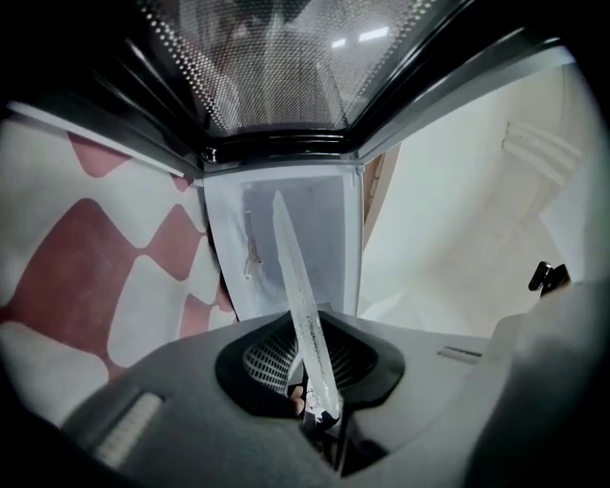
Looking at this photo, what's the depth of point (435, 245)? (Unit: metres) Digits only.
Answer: 1.146
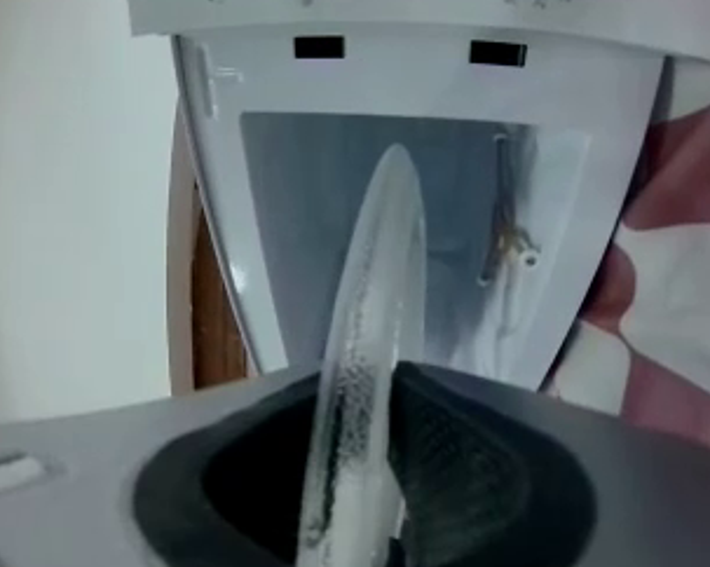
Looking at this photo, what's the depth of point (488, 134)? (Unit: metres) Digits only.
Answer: 0.352
